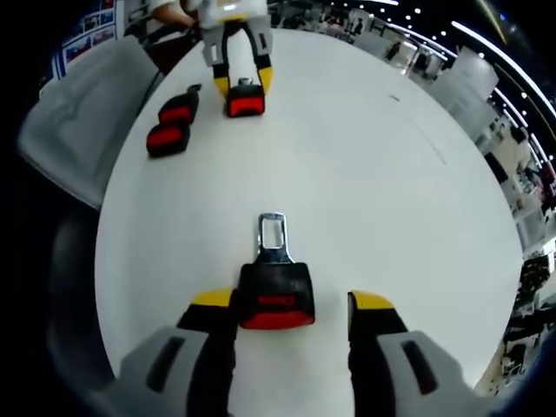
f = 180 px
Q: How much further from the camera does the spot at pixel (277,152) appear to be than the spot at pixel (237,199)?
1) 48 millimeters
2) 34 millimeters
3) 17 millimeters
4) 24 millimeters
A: 2
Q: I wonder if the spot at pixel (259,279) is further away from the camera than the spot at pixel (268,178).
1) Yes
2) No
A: 2
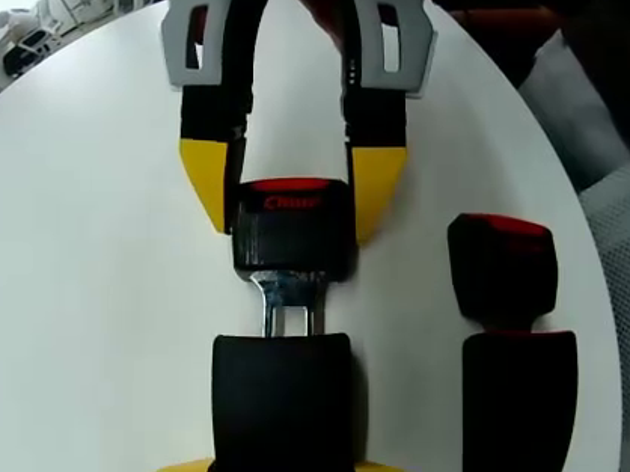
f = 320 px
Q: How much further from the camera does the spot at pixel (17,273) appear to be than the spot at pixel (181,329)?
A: 22 millimeters.
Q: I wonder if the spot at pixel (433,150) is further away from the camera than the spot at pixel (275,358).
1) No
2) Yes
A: 2
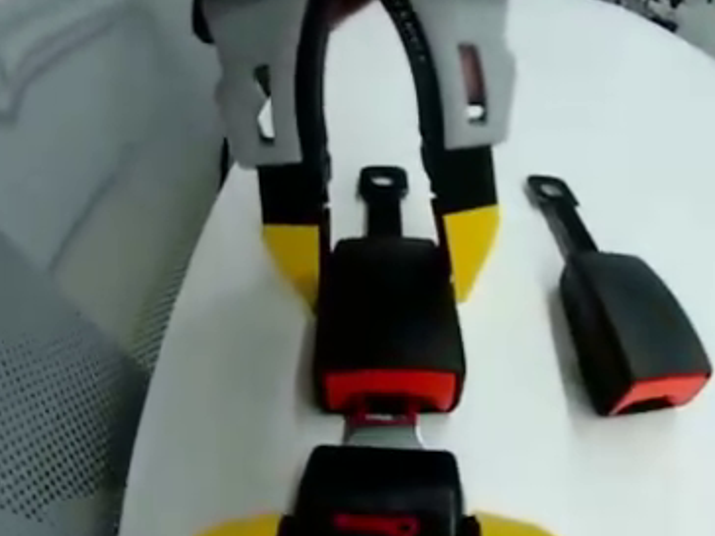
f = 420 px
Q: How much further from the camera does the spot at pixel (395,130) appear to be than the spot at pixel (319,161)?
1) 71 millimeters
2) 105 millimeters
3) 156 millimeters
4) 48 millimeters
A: 3
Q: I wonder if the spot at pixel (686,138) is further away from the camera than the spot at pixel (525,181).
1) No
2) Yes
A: 2
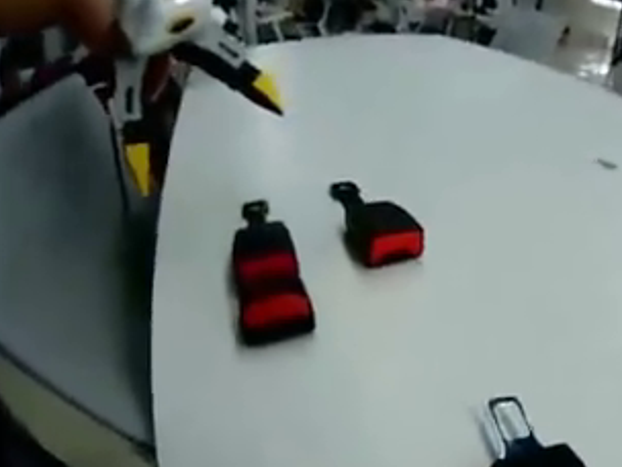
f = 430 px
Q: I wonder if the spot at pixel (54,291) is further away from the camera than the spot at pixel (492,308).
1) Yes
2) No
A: 2
